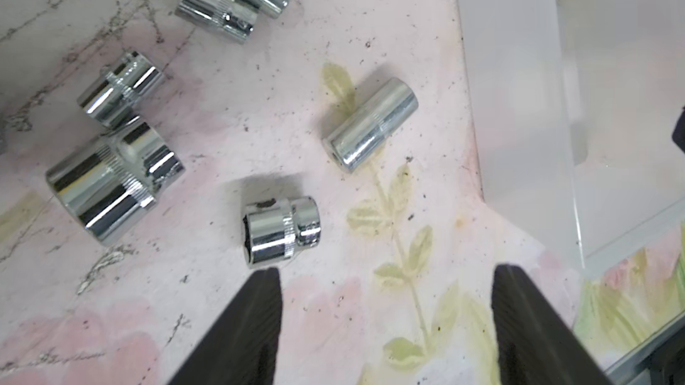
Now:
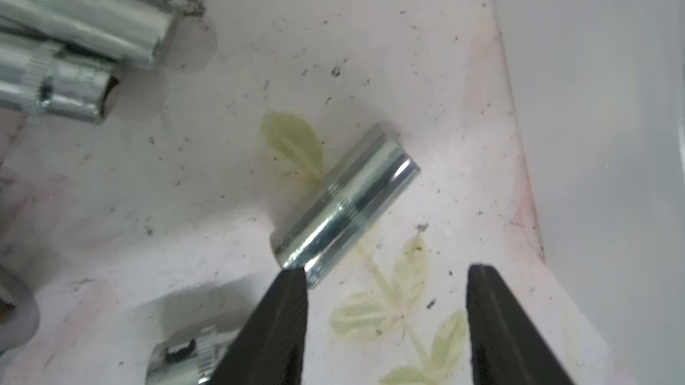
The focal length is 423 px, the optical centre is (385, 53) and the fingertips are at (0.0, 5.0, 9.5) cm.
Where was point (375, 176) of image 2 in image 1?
[397, 103]
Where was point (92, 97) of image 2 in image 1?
[247, 25]
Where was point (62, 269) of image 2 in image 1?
[188, 144]
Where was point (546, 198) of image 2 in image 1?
[486, 151]
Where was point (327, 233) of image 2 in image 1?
[366, 134]
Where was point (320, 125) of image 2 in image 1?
[355, 77]
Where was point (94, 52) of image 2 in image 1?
[251, 2]
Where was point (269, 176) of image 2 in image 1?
[322, 104]
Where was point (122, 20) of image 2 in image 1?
out of view
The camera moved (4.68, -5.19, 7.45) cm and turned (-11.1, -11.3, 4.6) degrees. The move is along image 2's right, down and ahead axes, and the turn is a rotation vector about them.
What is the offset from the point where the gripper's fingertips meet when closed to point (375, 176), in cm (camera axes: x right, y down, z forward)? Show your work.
Same point in image 1: (397, 103)
Lens distortion: small
Corrected for the turn = (397, 103) rotated by (11.1, 11.3, -4.6) degrees = (483, 16)
Shift in y = 16 - 176 = -160 px
Pixels from centre = 16 - 53 = -37 px
Depth = (focal length * move down - pixels from centre * move ahead) / shift = (423 * (-5.19) - (-37) * 7.45) / (-160) = (-2195.37 - (-275.65)) / (-160) = -1919.72 / (-160) = 12.0 cm
Right of the camera ~ -0.3 cm
Down from the camera ~ 3.3 cm
Offset = (right, down, depth) - fingertips = (-0.3, 3.3, 12.0) - (0.0, 5.0, 9.5) = (-0.3, -1.7, 2.5) cm
Between the fingers? no
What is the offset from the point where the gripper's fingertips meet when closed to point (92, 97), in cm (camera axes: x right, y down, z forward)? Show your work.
Same point in image 1: (247, 25)
Lens distortion: small
Corrected for the turn = (247, 25) rotated by (11.1, 11.3, -4.6) degrees = (327, -49)
Shift in x = 327 - 92 = 235 px
Pixels from centre = 327 - 385 = -58 px
Depth = (focal length * move right - pixels from centre * move ahead) / shift = (423 * 4.68 - (-58) * 7.45) / 235 = (1979.64 - (-432.1)) / 235 = 2411.74 / 235 = 10.3 cm
Right of the camera = (x - centre x) * depth / focal length = (92 - 385) * 10.3 / 423 = -7.1 cm
Down from the camera = (y - centre y) * depth / focal length = (97 - 53) * 10.3 / 423 = 1.1 cm
Offset = (right, down, depth) - fingertips = (-7.1, 1.1, 10.3) - (0.0, 5.0, 9.5) = (-7.1, -3.9, 0.8) cm
Between the fingers? no
